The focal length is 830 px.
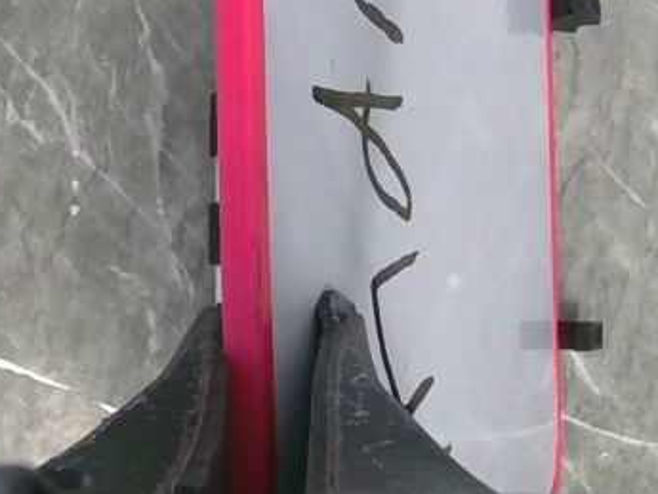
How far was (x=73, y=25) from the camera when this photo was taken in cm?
34.4

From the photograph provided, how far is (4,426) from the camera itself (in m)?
0.34

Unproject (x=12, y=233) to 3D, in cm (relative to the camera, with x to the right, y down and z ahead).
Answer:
(-13.1, -0.6, 33.8)

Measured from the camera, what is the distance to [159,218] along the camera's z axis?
13.84 inches

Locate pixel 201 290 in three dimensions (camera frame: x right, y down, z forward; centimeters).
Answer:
(-5.5, 1.9, 35.5)

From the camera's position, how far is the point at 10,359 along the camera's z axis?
0.34 meters

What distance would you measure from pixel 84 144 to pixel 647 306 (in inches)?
10.84

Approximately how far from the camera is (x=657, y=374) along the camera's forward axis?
1.331 ft

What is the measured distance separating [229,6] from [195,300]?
9.66 inches

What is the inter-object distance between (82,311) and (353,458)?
0.28 m

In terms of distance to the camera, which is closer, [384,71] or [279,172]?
[279,172]

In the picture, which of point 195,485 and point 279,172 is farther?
point 279,172

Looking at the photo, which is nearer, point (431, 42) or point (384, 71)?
point (384, 71)

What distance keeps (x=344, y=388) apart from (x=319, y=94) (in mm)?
57

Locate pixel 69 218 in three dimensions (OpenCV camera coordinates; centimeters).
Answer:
(-10.9, -1.2, 34.3)

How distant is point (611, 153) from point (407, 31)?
9.61 inches

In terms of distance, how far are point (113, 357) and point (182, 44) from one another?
13.7 centimetres

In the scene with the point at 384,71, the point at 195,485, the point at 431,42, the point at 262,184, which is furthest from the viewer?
the point at 431,42

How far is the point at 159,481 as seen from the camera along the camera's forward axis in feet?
0.25

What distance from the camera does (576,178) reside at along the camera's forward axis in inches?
15.63

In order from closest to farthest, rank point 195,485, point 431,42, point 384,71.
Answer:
1. point 195,485
2. point 384,71
3. point 431,42

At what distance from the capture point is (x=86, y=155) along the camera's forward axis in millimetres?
345

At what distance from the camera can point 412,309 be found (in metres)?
0.19
